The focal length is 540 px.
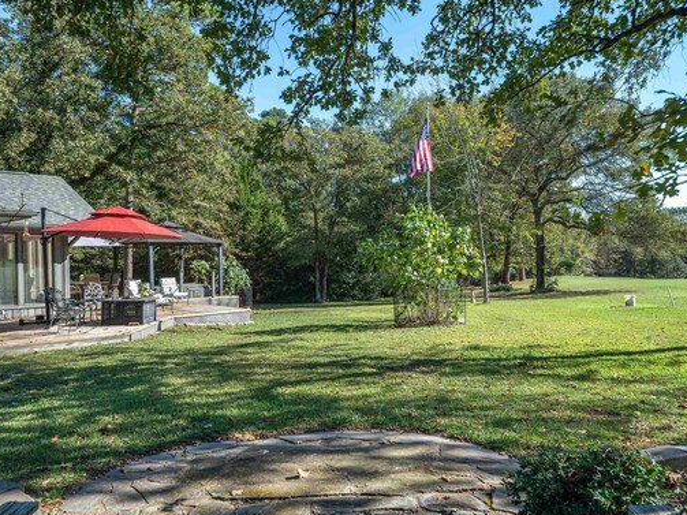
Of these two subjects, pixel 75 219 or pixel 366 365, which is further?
pixel 75 219

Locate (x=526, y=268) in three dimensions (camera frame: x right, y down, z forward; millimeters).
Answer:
(12267, 757, 37298)

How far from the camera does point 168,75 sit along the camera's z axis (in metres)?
18.3

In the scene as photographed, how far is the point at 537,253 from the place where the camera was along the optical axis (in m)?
28.1

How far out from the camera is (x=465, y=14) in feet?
21.5

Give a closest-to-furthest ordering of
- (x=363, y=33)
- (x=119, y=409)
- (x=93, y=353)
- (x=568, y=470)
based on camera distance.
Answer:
(x=568, y=470), (x=119, y=409), (x=363, y=33), (x=93, y=353)

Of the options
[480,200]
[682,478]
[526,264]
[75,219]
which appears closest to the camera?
[682,478]

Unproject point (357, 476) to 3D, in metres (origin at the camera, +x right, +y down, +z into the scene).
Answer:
(0.09, 1.45, 3.58)

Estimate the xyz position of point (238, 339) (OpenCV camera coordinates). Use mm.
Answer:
(-2185, 1699, 11075)

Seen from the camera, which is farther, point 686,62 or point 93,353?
point 93,353

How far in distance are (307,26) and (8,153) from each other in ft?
44.8

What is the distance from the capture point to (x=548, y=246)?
32692mm

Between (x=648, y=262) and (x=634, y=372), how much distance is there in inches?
1794

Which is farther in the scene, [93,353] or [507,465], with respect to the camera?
[93,353]

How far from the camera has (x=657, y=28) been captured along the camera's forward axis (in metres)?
6.39

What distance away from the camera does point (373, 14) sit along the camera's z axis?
260 inches

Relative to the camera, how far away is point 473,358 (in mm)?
8282

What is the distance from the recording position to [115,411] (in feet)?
17.6

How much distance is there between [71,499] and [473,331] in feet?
31.2

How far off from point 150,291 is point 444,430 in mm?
12774

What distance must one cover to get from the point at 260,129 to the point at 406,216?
24.7 feet

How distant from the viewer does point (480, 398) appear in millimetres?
5786

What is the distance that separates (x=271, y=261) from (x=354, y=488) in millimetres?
25073
